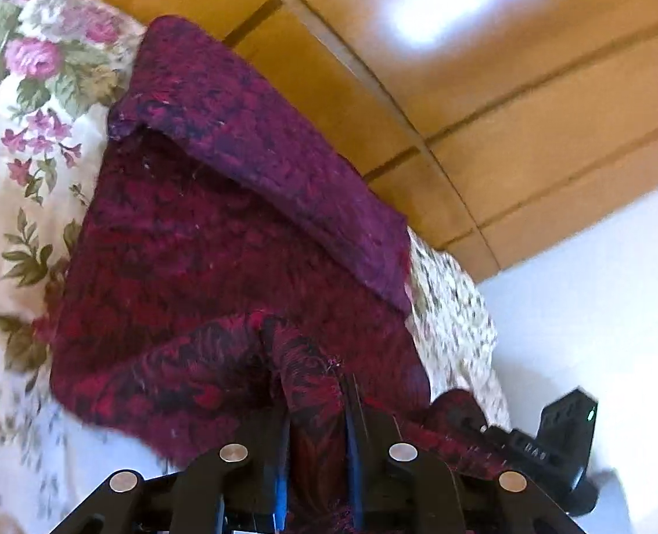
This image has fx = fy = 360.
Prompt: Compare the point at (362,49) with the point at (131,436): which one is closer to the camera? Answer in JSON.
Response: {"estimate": "point at (131,436)"}

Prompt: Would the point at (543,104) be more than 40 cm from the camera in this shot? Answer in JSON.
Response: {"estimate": true}

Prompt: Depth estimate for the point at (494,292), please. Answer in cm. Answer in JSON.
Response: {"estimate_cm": 127}

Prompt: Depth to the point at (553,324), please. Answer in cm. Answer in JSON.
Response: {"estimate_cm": 110}

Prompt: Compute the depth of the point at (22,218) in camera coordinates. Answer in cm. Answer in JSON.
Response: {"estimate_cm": 14}

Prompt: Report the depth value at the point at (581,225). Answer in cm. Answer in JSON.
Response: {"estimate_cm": 106}

